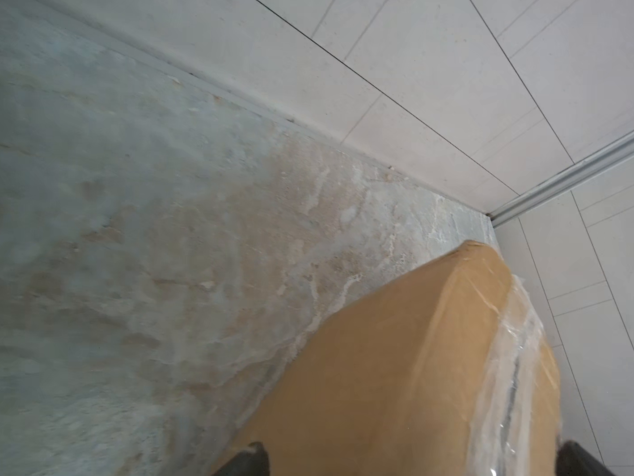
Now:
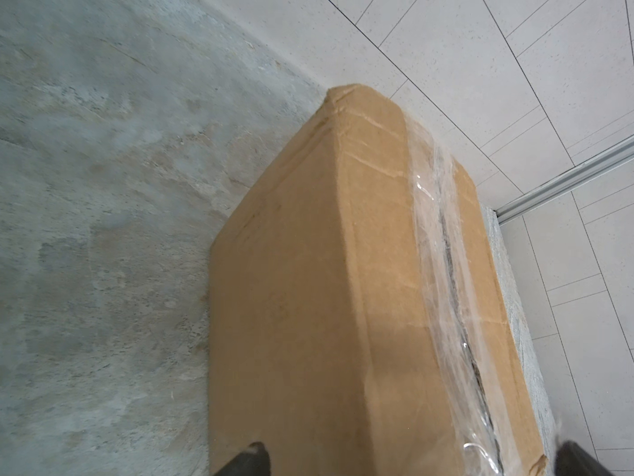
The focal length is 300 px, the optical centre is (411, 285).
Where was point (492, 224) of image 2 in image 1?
[487, 231]
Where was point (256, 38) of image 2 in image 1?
[184, 68]
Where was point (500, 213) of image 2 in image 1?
[494, 216]
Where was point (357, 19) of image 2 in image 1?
[313, 32]
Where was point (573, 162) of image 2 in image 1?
[573, 160]
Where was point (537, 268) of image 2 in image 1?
[537, 274]
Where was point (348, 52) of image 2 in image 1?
[306, 70]
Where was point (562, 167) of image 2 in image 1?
[560, 165]
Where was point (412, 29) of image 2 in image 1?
[382, 38]
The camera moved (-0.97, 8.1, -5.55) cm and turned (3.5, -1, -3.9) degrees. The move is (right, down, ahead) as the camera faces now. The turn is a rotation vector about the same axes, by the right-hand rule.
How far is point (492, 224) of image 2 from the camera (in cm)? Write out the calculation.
Match in image 1: (487, 231)
Lens distortion: small
Without the rotation = (487, 231) rotated by (-3.5, 1, 3.9) degrees = (495, 255)
Disparity in y = 255 - 224 = 31 px
Pixels from centre = 255 - 285 = -30 px
Depth = (focal length * move down - pixels from centre * move ahead) / disparity = (300 * 8.1 - (-30) * (-5.55)) / 31 = (2430 - 166.5) / 31 = 2263.5 / 31 = 73.0 cm
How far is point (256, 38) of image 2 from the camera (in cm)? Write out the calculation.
Match in image 1: (184, 68)
Lens distortion: small, but non-square pixels can throw off triangulation
Depth by eye ≈ 32.8 cm
